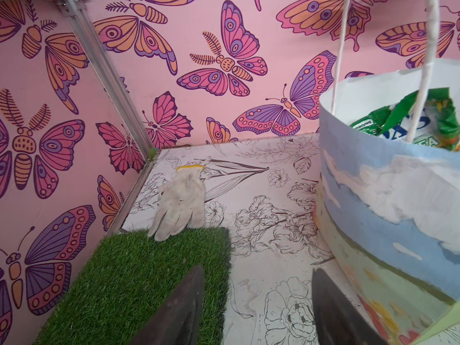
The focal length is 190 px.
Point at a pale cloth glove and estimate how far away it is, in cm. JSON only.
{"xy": [179, 212], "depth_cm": 43.8}
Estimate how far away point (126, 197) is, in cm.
53.4
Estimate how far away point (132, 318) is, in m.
0.296
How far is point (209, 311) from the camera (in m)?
0.296
